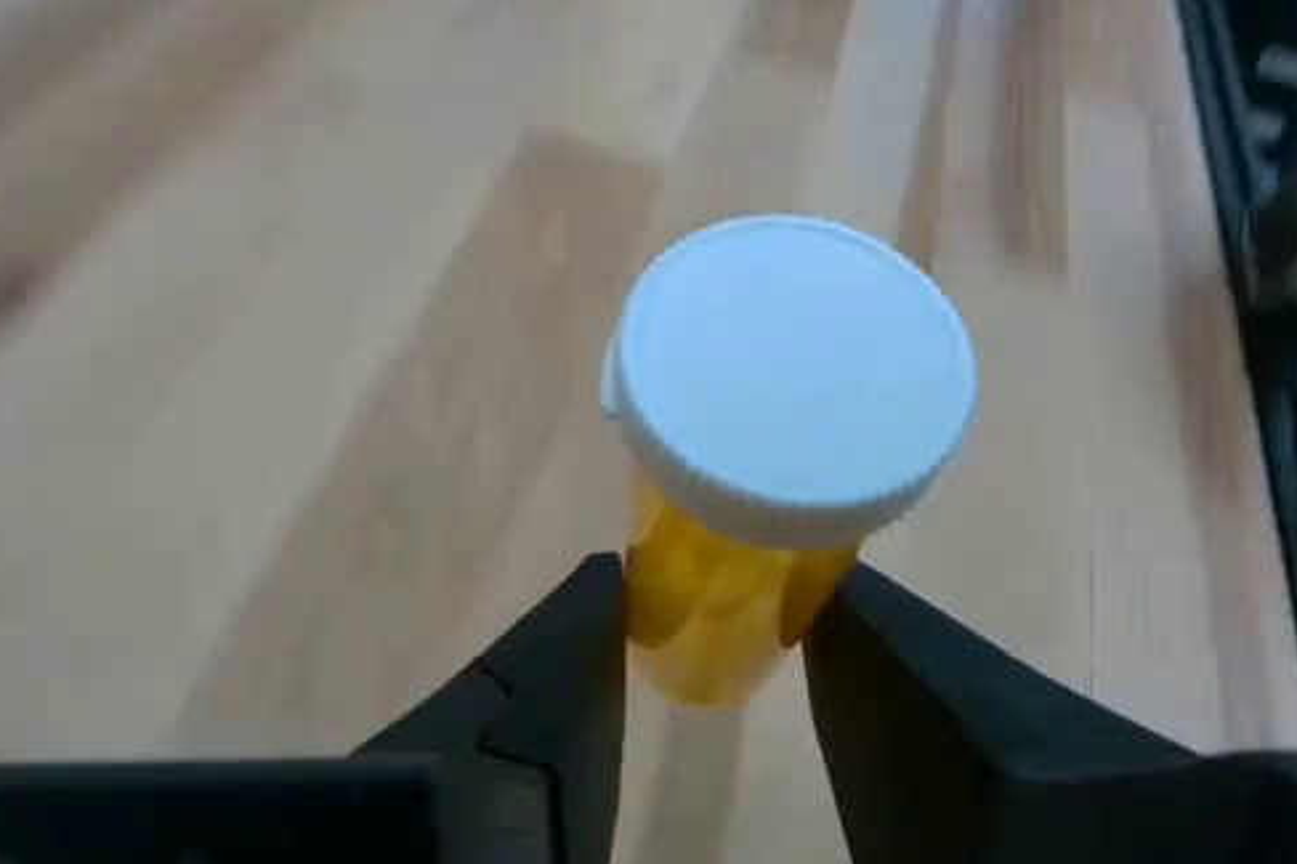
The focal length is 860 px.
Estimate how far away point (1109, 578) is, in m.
0.21
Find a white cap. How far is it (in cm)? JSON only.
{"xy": [790, 365], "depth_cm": 6.4}
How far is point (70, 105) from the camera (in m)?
0.25
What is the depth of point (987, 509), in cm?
21.6
